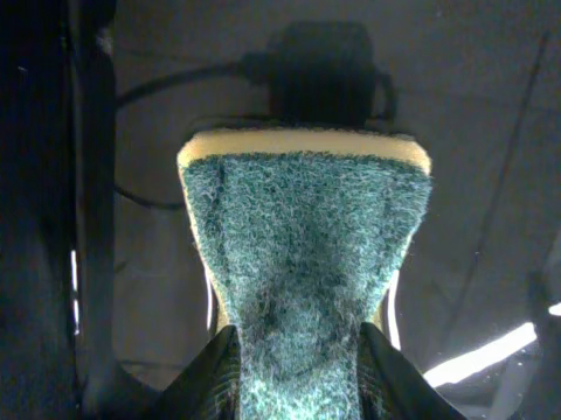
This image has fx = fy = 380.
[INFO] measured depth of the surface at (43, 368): 4.4 inches
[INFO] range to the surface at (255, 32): 3.7 inches
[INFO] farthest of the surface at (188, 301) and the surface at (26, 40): the surface at (188, 301)
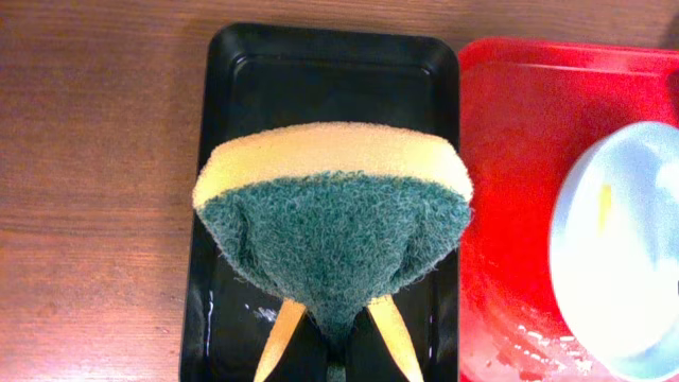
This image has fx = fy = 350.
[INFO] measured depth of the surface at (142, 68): 11.2 inches
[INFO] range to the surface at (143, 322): 10.3 inches
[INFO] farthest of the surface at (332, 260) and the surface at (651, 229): the surface at (651, 229)
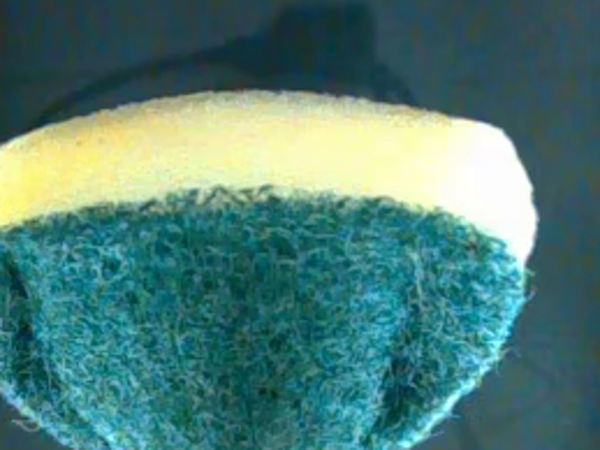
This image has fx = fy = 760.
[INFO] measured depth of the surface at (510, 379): 6.8 inches
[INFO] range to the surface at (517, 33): 6.2 inches
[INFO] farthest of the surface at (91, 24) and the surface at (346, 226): the surface at (91, 24)
